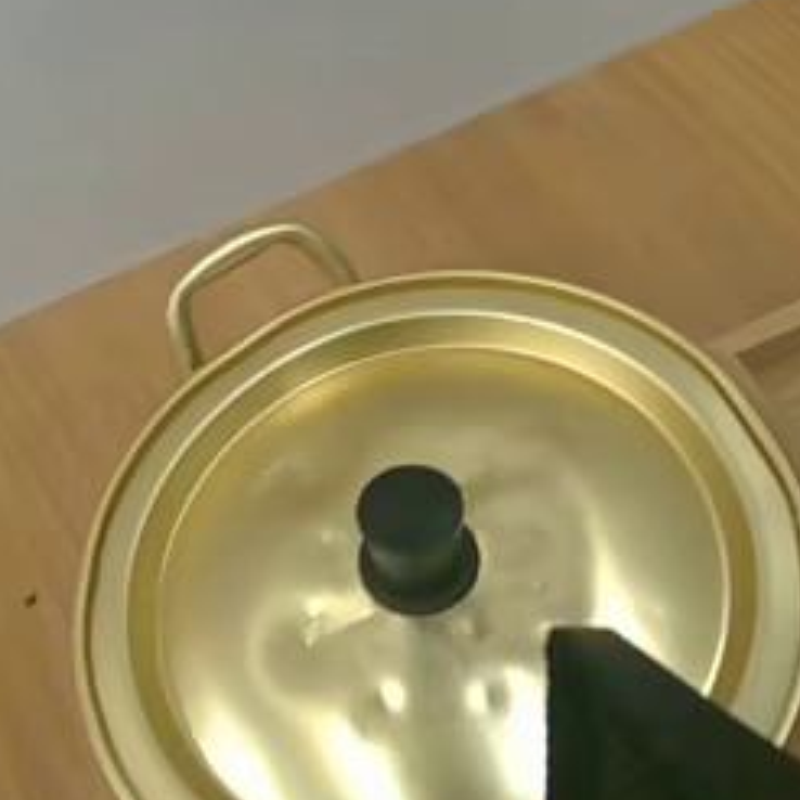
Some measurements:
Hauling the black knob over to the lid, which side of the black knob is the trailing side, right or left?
left
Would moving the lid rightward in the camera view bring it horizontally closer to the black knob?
no
